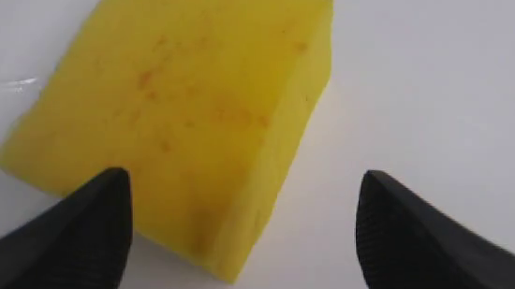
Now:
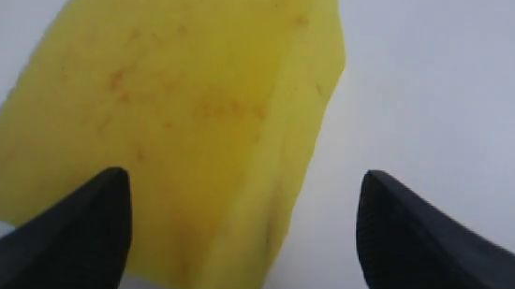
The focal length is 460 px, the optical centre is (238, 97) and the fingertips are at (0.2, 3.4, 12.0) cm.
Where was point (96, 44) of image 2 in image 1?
[127, 47]
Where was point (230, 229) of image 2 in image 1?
[235, 215]
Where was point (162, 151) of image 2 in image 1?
[183, 145]
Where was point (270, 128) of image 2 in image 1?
[270, 134]
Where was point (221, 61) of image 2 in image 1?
[235, 74]
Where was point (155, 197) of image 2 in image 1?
[176, 182]
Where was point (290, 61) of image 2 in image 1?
[291, 80]
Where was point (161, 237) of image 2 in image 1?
[180, 214]
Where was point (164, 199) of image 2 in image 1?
[183, 184]
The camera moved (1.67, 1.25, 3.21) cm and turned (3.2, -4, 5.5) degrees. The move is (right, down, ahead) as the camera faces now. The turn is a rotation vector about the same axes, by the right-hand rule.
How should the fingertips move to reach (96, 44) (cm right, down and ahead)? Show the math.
Same point in image 1: (127, 47)
Lens distortion: small
Corrected for the turn = (127, 47) rotated by (-3.2, 4, -5.5) degrees = (158, 82)
Disparity in x = 158 - 96 = 62 px
Pixels from centre = 158 - 238 = -80 px
Depth = (focal length * move right - pixels from centre * move ahead) / disparity = (460 * 1.67 - (-80) * 3.21) / 62 = (768.2 - (-256.8)) / 62 = 1025 / 62 = 16.5 cm
Right of the camera = (x - centre x) * depth / focal length = (96 - 238) * 16.5 / 460 = -5.1 cm
Down from the camera = (y - centre y) * depth / focal length = (44 - 97) * 16.5 / 460 = -1.9 cm
From the fingertips = (right, down, depth) - fingertips = (-5.1, -1.9, 16.5) - (0.2, 3.4, 12.0) = (-5.3, -5.3, 4.5) cm
Between the fingers? no
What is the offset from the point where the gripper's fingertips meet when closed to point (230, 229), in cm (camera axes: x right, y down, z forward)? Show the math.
Same point in image 1: (235, 215)
Lens distortion: small
Corrected for the turn = (235, 215) rotated by (-3.2, 4, -5.5) degrees = (280, 241)
Disparity in x = 280 - 230 = 50 px
Pixels from centre = 280 - 238 = 42 px
Depth = (focal length * move right - pixels from centre * move ahead) / disparity = (460 * 1.67 - 42 * 3.21) / 50 = (768.2 - 134.82) / 50 = 633.38 / 50 = 12.7 cm
Right of the camera = (x - centre x) * depth / focal length = (230 - 238) * 12.7 / 460 = -0.2 cm
Down from the camera = (y - centre y) * depth / focal length = (229 - 97) * 12.7 / 460 = 3.6 cm
From the fingertips = (right, down, depth) - fingertips = (-0.2, 3.6, 12.7) - (0.2, 3.4, 12.0) = (-0.4, 0.2, 0.7) cm
Between the fingers? maybe
